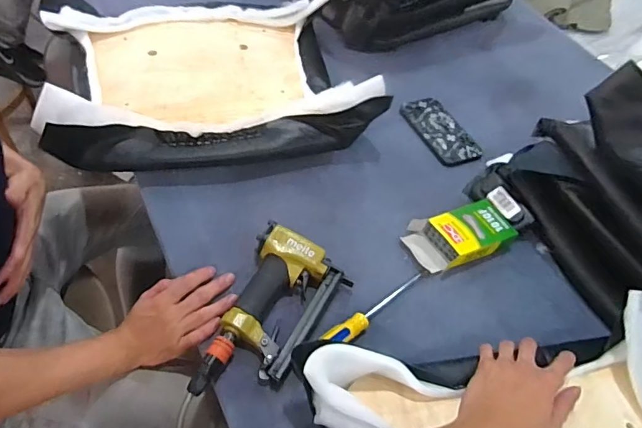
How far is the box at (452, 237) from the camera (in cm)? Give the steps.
Edge pixels: (410, 254), (509, 222)
True size ≈ 15.8 cm
Apparent size = √((509 - 410)² + (254 - 222)²) = 104 px
Focal length ≈ 470 px
Distance from the camera = focal length × true size / apparent size = 470 × 15.8 / 104 = 71.4 cm
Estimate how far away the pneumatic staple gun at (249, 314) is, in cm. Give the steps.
Edge pixels: (279, 223), (195, 396)
True size ≈ 25.4 cm
Apparent size = √((279 - 195)² + (396 - 223)²) = 192 px
Distance from the camera = focal length × true size / apparent size = 470 × 25.4 / 192 = 62.2 cm
